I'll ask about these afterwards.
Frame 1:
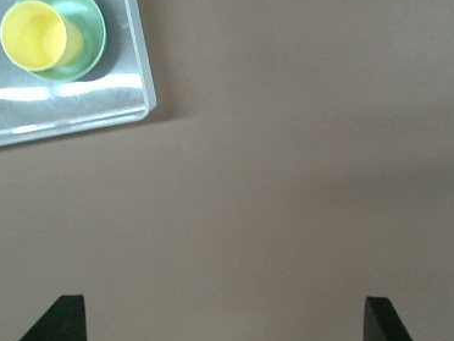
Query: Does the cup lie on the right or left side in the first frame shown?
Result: Left.
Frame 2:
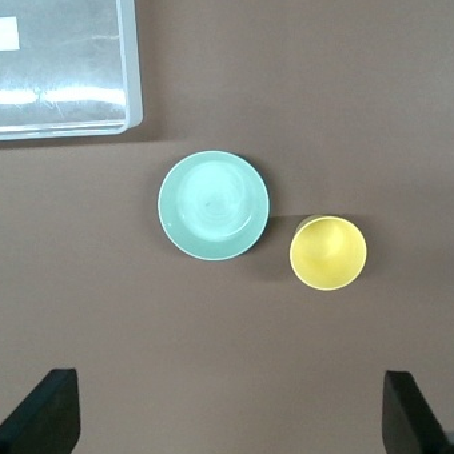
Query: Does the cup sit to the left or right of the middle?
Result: Right.
